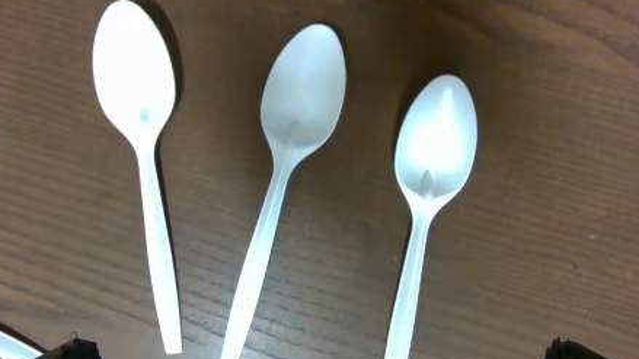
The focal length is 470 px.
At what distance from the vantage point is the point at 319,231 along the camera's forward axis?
23.2cm

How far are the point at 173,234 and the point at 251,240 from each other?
0.125 ft

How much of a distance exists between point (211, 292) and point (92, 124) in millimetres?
102

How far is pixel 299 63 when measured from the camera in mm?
224

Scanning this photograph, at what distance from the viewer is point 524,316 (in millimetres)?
233

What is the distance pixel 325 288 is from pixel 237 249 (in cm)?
4.7

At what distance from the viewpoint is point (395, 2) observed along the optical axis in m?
0.237

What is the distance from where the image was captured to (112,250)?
0.230 metres

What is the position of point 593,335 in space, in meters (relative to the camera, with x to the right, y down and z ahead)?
(0.138, 0.078, 0.233)

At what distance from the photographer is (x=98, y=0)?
0.769 feet

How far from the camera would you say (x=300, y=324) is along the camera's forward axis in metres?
0.231

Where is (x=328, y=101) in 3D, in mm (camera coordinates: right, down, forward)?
(4, -37, 226)

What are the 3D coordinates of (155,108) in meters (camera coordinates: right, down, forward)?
(-0.078, -0.034, 0.226)

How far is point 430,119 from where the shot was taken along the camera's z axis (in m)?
0.225

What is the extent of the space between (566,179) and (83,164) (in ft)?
0.786

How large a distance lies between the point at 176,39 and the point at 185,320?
5.44 inches

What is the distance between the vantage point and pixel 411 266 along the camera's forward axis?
0.763ft
